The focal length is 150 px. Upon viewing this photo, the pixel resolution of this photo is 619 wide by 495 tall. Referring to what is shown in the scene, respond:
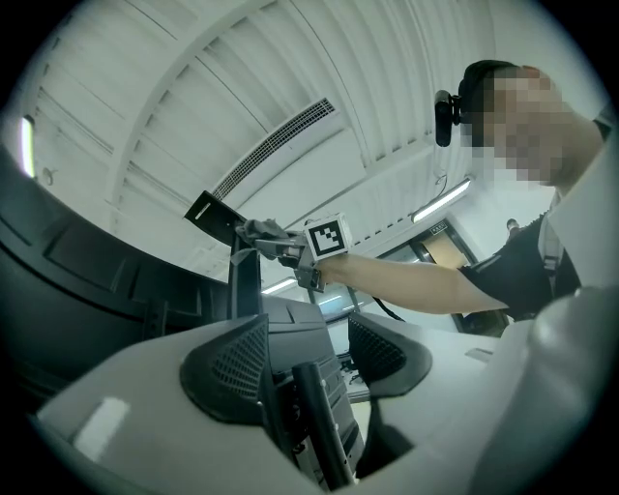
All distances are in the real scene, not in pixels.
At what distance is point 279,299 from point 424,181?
2.691 meters

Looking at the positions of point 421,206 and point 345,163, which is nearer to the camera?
point 345,163

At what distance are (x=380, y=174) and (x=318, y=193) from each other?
30.31 inches

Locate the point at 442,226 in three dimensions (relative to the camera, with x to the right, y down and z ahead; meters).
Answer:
(2.740, -0.378, 2.381)

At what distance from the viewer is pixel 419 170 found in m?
1.694

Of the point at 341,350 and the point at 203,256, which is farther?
the point at 341,350

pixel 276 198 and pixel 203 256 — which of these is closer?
pixel 276 198

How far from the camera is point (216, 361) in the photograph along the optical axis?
0.041 meters

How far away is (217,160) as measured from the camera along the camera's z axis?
1069 mm

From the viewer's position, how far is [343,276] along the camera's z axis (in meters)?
0.273

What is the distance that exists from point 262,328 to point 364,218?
2514 mm

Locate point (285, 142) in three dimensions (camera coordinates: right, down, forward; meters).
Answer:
(-0.158, -0.704, 0.878)

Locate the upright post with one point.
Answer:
(245,280)

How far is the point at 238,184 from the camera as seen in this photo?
1.024 metres

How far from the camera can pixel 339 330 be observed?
112.67 inches

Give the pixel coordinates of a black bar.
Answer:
[319, 434]

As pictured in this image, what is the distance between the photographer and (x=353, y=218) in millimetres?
2249

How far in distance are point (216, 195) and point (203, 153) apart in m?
0.407

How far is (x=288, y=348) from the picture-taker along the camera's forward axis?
36.6 centimetres

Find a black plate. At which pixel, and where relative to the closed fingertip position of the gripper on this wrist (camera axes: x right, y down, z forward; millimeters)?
(213, 215), offset (-236, -125, 200)
